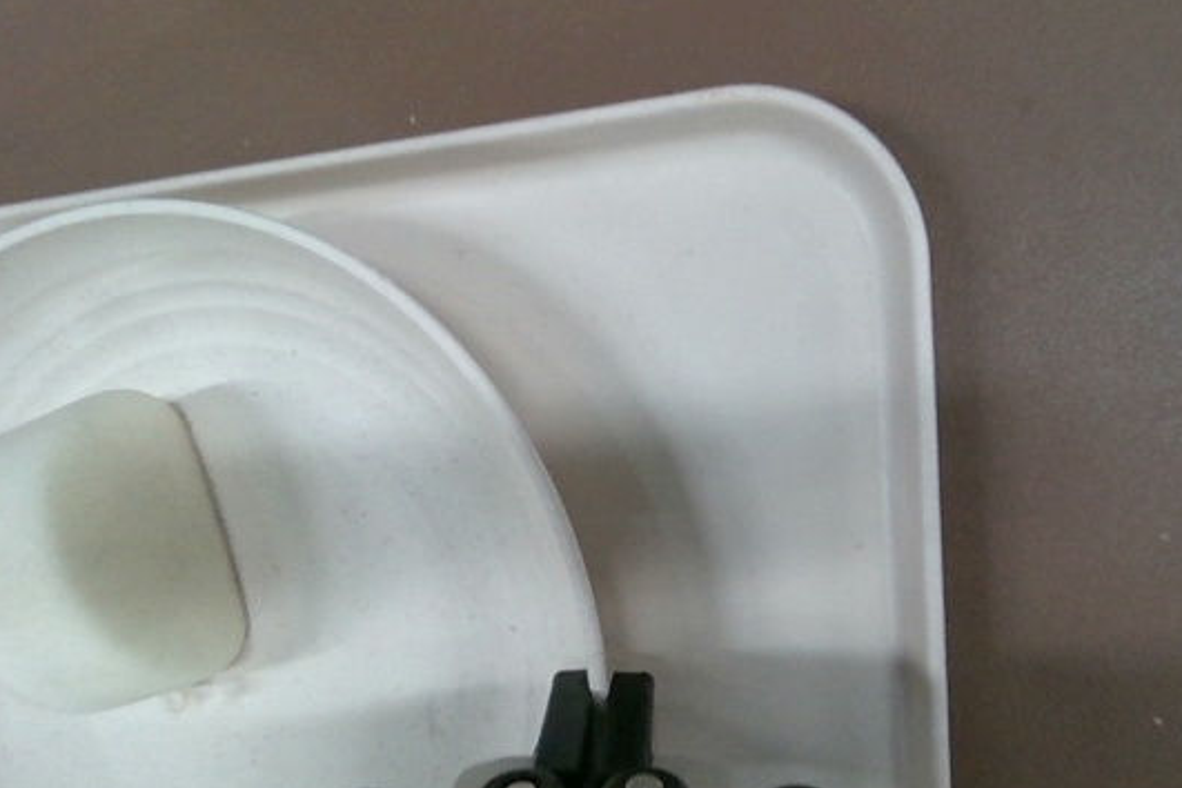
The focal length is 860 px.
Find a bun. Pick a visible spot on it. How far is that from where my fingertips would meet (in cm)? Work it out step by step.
Where the fingertips would meet: at (603, 720), depth ≈ 16.4 cm
Bun: at (92, 548), depth ≈ 16.4 cm
Forward = object depth − fingertip depth = 16.4 − 16.4 = 0.0 cm
Right of the fingertips ≈ -9.8 cm
Down from the fingertips ≈ -3.2 cm
Straight-line distance = √(forward² + right² + down²) = √(0.0² + (-9.8)² + (-3.2)²) = 10.3 cm
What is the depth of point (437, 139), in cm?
17.7
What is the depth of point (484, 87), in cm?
18.6
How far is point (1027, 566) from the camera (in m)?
0.153
